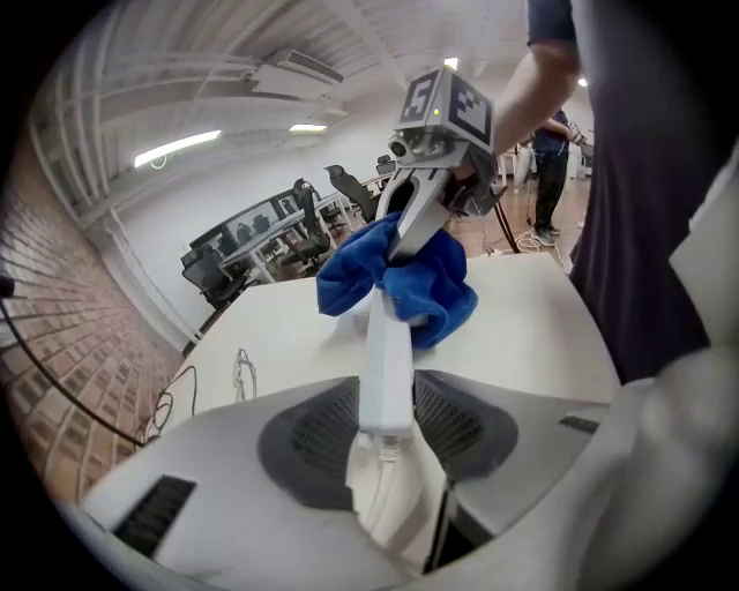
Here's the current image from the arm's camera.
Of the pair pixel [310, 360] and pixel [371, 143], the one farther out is pixel [371, 143].
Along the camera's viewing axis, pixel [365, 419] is 0.096 m out.
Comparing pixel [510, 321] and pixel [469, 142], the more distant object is pixel [510, 321].
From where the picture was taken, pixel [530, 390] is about 0.102 m away.
